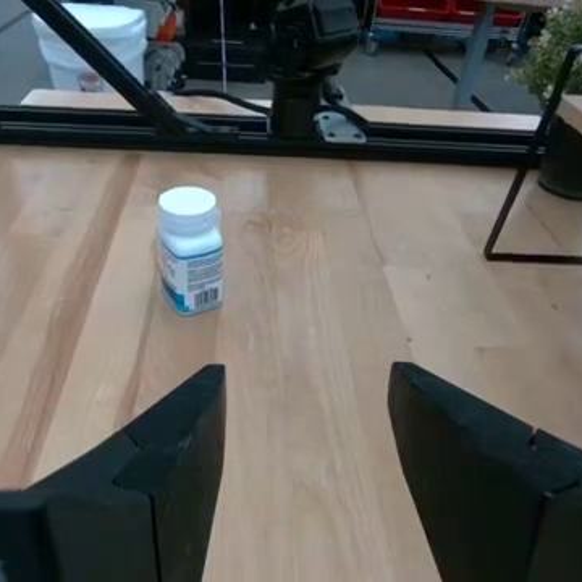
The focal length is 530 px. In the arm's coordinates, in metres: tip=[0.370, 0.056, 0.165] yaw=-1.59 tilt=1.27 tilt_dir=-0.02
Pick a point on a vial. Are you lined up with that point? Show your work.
Vial: pixel (186, 225)
Where the gripper would land, going straight down: below the image
Gap right in the image ~ -0.058 m
Gap up in the image ~ 0.236 m
Image right, in the arm's axes = (cos(yaw), sin(yaw)) = (cos(-1.59), sin(-1.59)) = (-0.019, -1.000)
Image up, in the arm's axes = (-sin(yaw), cos(yaw)) = (1.000, -0.019)
Move = gap right * image right + gap up * image up = -0.058 * (-0.019, -1.000) + 0.236 * (1.000, -0.019) = (0.237, 0.054) m
Target = tip + move = (0.370, 0.056) + (0.237, 0.054) = (0.607, 0.110) m
Length of the move = sqrt(0.237**2 + 0.054**2) = 0.243 m
Lined up (within 0.02 m)? 0.243 >= 0.02, so no
